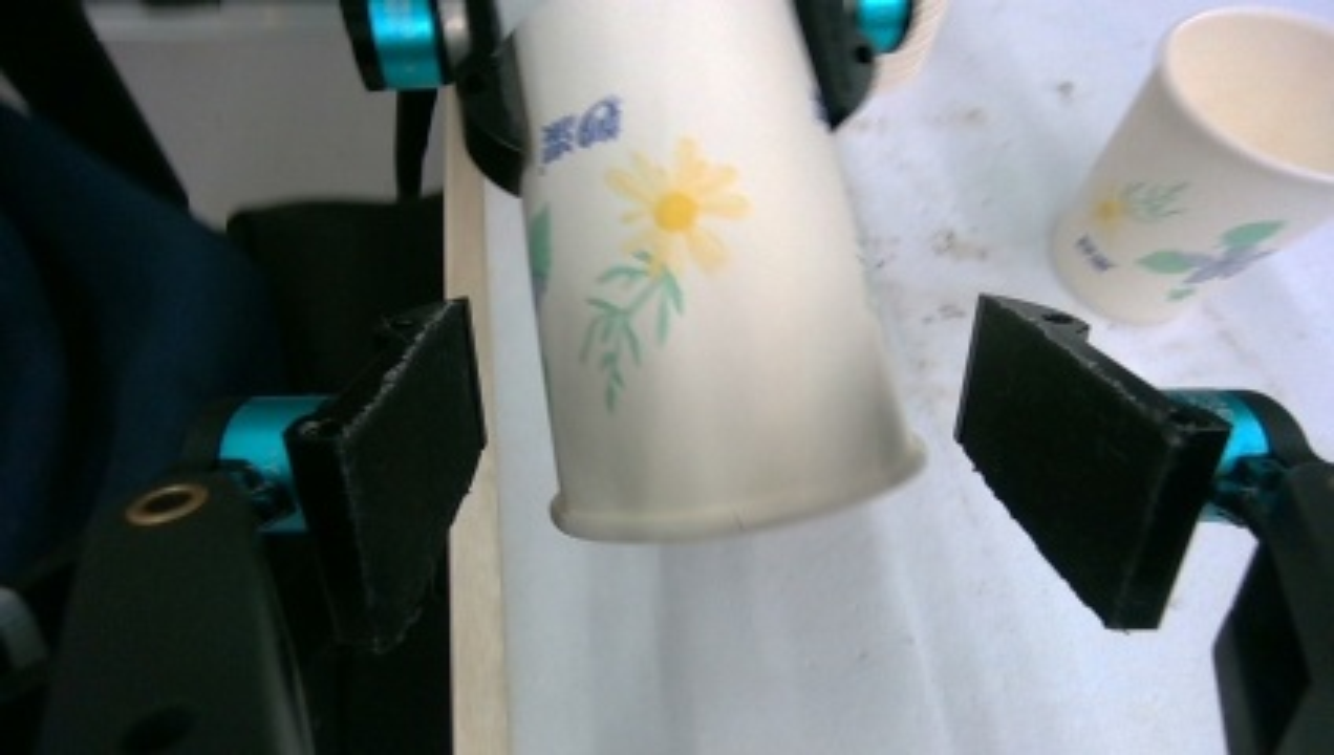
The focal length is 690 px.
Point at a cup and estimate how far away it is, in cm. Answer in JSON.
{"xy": [728, 429], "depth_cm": 9.6}
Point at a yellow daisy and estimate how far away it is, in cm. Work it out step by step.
Location: (678, 196)
Endpoints: (630, 226), (738, 192)
Span in the image = √((738 - 630)² + (226 - 192)²) = 113 px
Actual span ≈ 1.6 cm
Depth = focal length · actual span / span in the image = 690 · 1.6 / 113 = 9.8 cm
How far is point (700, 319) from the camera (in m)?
0.097
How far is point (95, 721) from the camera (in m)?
0.046
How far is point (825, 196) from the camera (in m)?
0.107
